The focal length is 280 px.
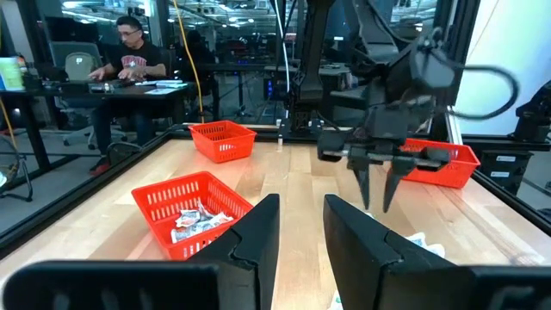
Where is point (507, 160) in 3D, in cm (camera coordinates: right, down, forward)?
(60.2, 0.7, 72.3)

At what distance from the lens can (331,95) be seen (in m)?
1.181

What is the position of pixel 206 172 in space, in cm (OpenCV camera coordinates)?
(-11.2, 2.3, 43.6)

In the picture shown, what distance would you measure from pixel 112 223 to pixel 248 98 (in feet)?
10.220

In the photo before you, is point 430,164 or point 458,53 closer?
point 430,164

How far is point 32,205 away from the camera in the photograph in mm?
1966

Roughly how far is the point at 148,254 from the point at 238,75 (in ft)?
10.517

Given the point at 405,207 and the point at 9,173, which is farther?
the point at 9,173

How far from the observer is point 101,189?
501mm

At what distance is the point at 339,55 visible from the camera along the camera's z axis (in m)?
1.443

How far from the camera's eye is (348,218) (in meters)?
0.082

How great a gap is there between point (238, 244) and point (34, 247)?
43.1 centimetres

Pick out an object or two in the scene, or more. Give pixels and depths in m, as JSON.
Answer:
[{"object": "table", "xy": [95, 89], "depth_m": 1.940}]

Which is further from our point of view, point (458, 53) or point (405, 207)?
point (458, 53)

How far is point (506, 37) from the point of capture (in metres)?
0.683

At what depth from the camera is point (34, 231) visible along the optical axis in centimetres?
38.1

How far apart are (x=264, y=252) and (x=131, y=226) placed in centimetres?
40.4

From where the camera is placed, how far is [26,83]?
199.4 centimetres
